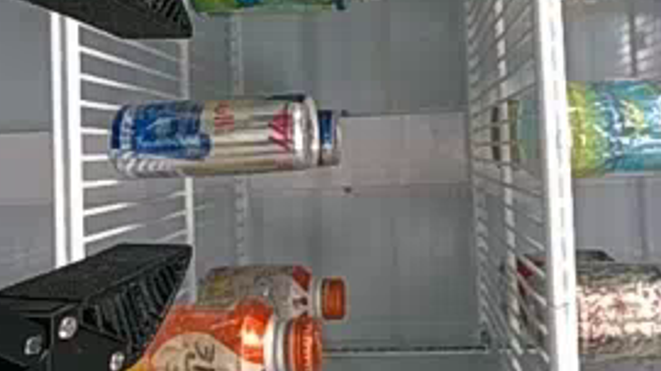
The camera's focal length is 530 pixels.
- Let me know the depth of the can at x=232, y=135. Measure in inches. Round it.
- I'd say 14 inches.
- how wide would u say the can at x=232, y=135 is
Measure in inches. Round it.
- 2 inches or so.
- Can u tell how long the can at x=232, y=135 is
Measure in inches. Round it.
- Somewhere around 5 inches.
